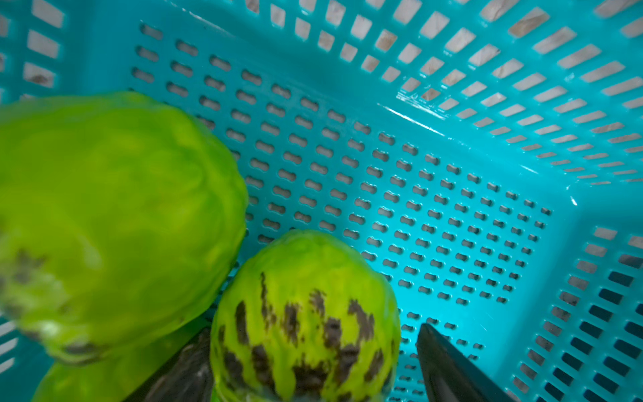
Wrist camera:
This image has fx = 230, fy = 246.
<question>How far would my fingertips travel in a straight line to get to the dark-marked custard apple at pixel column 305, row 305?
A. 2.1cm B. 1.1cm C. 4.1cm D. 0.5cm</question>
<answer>C</answer>
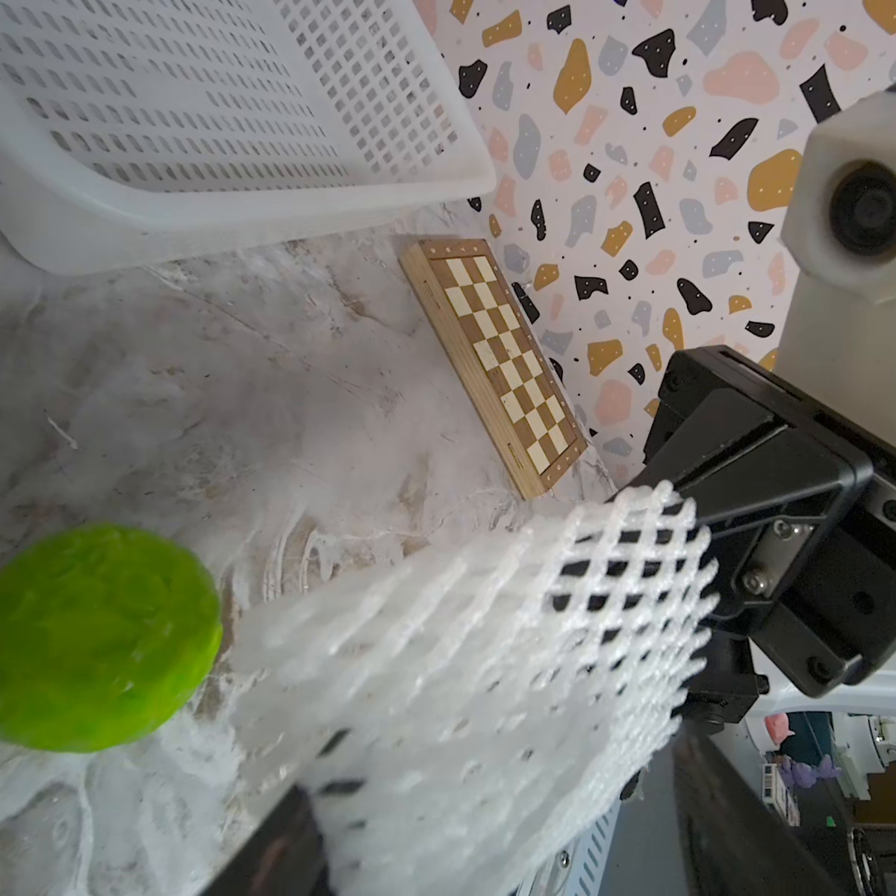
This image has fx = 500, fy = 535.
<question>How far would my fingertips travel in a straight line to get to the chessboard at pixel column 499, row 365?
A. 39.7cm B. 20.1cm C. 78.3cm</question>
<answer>A</answer>
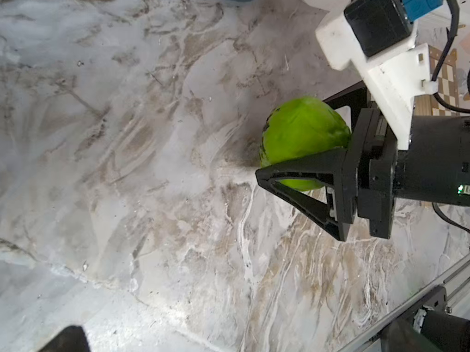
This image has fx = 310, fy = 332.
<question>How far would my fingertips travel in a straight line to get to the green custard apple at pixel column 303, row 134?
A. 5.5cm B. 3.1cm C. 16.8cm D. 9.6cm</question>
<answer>C</answer>
